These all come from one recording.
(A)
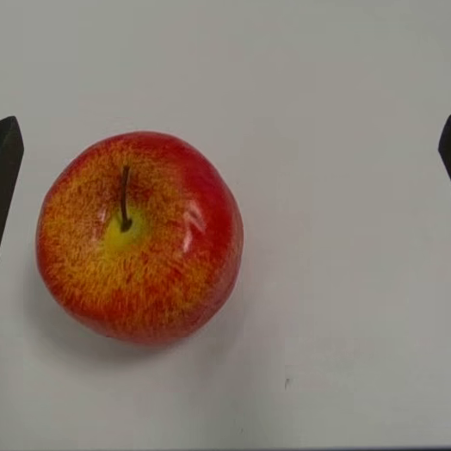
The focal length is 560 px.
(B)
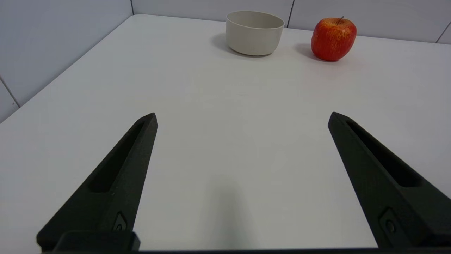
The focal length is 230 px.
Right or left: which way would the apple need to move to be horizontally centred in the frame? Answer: Left
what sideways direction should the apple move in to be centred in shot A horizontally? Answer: Right
